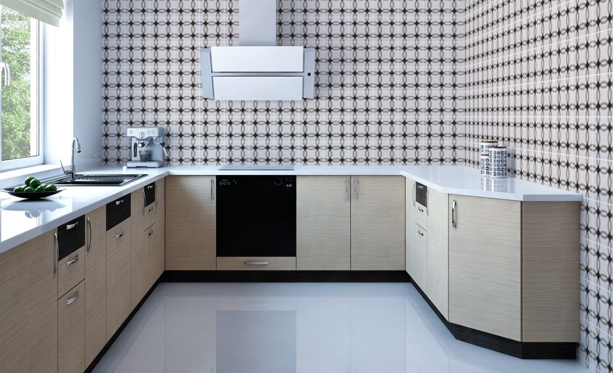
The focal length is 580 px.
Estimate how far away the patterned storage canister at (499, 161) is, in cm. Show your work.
Endpoints: (498, 146), (498, 177)
True size: about 19.6 cm
Size in the image = 177 - 146 = 31 px
Distance from the camera = focal length * true size / size in the image = 580 * 19.6 / 31 = 366.7 cm
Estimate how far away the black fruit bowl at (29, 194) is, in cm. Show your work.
Endpoints: (1, 190), (63, 190)
True size: about 27.8 cm
Size in the image = 63 - 1 = 62 px
Distance from the camera = focal length * true size / size in the image = 580 * 27.8 / 62 = 260.1 cm
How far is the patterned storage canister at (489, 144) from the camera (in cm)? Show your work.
Endpoints: (479, 145), (498, 145)
True size: about 12.0 cm
Size in the image = 498 - 479 = 19 px
Distance from the camera = focal length * true size / size in the image = 580 * 12.0 / 19 = 366.3 cm
